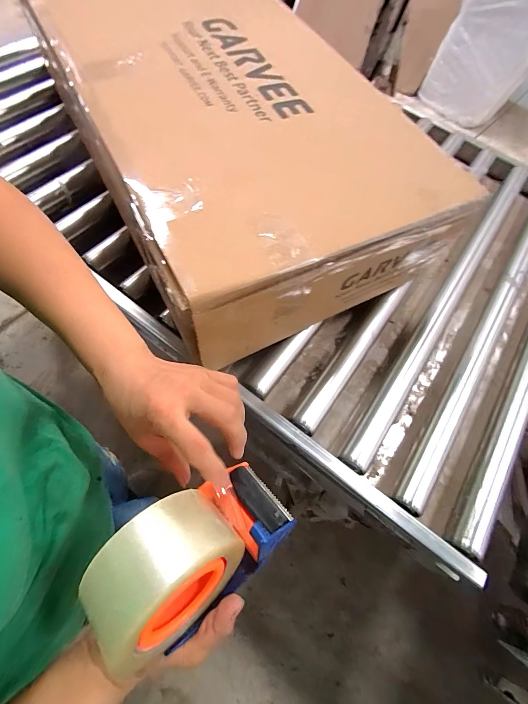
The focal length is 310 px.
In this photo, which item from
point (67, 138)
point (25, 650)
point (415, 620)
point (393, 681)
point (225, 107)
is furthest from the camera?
point (415, 620)

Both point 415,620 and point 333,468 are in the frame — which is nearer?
point 333,468

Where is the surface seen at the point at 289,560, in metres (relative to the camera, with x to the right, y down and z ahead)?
(0.089, 0.729, 1.095)

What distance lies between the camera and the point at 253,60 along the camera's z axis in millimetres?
513

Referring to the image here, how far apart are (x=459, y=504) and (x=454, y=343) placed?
1.016 feet

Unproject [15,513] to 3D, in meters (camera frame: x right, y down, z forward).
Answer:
(-0.162, 0.105, 0.203)

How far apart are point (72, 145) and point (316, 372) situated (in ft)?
2.525

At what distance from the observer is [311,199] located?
20.10 inches

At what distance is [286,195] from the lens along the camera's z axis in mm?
516

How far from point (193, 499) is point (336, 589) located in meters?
1.156

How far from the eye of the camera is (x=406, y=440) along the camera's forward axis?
544 millimetres

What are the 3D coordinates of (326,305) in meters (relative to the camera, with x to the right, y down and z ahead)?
(0.095, -0.070, 0.478)

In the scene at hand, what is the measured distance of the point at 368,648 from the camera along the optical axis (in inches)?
40.71

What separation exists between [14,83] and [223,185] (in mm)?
727

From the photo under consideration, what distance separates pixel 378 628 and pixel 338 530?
0.322m

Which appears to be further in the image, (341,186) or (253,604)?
(253,604)

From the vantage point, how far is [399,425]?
1.819ft

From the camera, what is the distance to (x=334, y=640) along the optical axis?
1047mm

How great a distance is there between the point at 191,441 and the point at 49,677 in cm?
21.7

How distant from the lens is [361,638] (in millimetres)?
1045

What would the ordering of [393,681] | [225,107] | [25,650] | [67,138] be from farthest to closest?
[393,681] > [67,138] > [225,107] > [25,650]

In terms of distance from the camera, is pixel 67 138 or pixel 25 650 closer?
pixel 25 650

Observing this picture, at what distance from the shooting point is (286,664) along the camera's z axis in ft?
3.257
